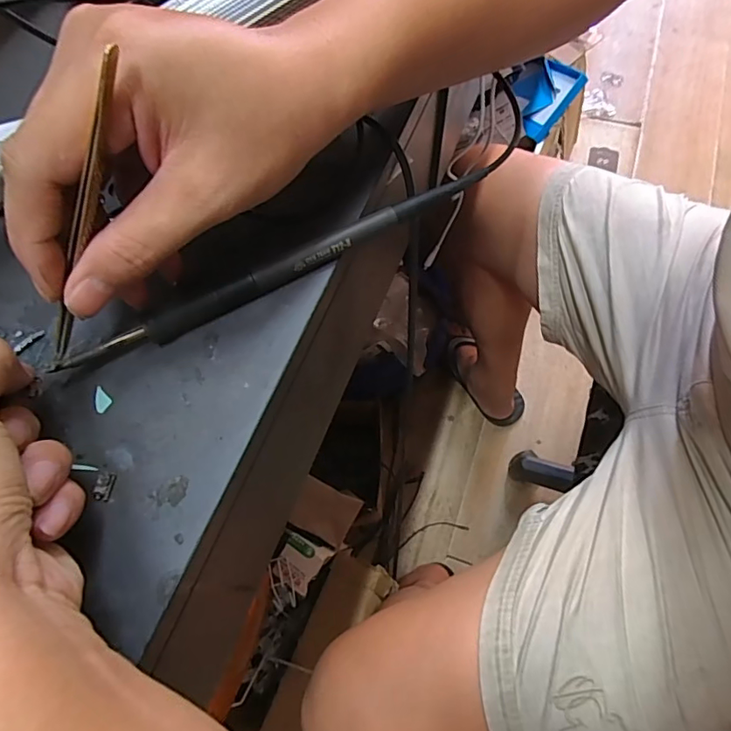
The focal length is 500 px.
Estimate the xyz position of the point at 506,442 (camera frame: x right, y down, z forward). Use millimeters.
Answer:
(280, 153, 1000)

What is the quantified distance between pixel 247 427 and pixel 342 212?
0.13 metres

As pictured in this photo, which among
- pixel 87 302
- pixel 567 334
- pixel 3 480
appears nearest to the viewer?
pixel 3 480

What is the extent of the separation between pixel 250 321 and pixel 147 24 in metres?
0.12

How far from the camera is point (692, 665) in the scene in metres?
0.34

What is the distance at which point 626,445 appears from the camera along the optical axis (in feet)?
1.41

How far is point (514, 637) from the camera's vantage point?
37.2cm

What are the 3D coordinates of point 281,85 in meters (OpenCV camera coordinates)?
(-0.032, -0.106, 0.191)

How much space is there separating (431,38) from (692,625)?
15.46 inches

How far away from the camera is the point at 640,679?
0.34m

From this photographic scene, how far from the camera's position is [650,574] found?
0.36m

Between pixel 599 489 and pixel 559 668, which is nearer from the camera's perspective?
pixel 559 668

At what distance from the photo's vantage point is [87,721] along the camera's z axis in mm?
126

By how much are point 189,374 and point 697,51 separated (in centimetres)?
174.1

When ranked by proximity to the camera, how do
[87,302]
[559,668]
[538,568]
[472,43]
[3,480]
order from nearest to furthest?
[3,480] → [87,302] → [472,43] → [559,668] → [538,568]

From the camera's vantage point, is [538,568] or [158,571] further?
[538,568]

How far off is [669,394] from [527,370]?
2.081ft

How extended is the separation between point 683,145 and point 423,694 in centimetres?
144.8

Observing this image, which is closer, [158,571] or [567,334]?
[158,571]

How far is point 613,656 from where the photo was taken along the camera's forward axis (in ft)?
1.14

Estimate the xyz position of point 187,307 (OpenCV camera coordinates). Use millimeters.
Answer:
(-84, -27, 237)

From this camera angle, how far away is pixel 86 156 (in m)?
0.17

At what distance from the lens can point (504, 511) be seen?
94.8cm
